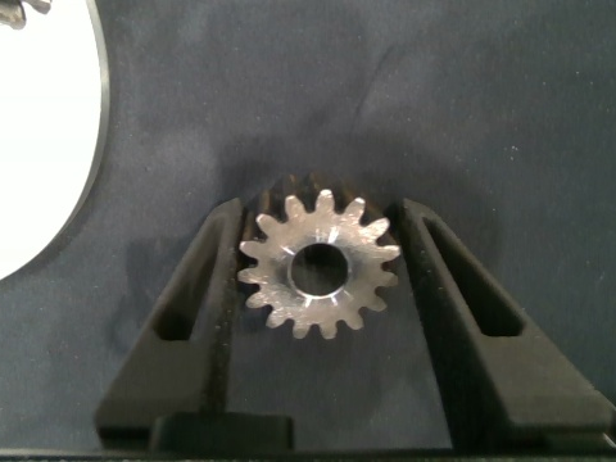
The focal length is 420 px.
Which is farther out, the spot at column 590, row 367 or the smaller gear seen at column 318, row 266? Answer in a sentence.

Of the spot at column 590, row 367 and the smaller gear seen at column 318, row 266, the one with the larger depth is the spot at column 590, row 367.

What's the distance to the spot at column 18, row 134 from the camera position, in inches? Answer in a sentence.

The z-distance from the camera to the spot at column 18, row 134 is 4.1 inches.

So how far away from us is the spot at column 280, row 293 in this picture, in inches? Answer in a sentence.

The spot at column 280, row 293 has a depth from the camera of 4.2 inches.

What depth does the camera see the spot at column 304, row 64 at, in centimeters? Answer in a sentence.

The spot at column 304, row 64 lies at roughly 11.1 centimeters from the camera.

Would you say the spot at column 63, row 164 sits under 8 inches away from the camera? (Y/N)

Y

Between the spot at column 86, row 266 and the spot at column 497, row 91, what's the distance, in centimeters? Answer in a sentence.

The spot at column 497, row 91 lies at a distance from the spot at column 86, row 266 of about 13.2 centimeters.

